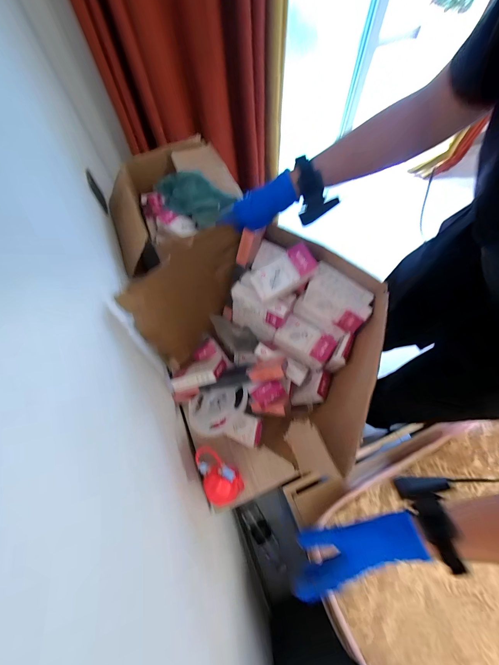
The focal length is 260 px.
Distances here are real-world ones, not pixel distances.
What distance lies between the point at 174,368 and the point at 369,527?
1.635 ft

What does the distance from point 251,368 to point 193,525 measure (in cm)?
56.9

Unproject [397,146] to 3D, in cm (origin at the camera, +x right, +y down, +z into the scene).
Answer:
(20.6, -26.0, 36.6)

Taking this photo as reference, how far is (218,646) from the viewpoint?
55.2 centimetres

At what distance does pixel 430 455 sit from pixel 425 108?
29.96 inches

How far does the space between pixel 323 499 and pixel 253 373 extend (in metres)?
0.461

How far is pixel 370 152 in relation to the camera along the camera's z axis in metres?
0.381

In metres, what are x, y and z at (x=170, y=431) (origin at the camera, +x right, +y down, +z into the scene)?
(-0.384, 0.477, 1.258)

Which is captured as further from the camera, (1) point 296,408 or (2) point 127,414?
(2) point 127,414

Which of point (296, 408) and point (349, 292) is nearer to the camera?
point (349, 292)

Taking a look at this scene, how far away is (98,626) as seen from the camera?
0.537m

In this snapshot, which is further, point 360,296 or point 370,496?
point 370,496

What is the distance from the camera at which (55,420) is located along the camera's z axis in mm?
1088

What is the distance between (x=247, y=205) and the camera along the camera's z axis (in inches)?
18.12

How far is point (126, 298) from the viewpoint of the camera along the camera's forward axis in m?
0.468

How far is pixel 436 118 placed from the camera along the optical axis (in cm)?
33.3

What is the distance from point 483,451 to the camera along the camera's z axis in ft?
2.293

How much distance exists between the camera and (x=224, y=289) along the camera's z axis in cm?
63.0

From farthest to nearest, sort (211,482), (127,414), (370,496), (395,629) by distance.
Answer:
1. (127,414)
2. (370,496)
3. (395,629)
4. (211,482)

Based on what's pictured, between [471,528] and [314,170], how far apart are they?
513mm

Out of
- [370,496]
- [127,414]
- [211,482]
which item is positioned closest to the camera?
[211,482]

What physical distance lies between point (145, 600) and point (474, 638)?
2.252 ft

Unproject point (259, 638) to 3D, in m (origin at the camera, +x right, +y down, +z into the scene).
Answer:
(0.022, 0.677, 0.581)
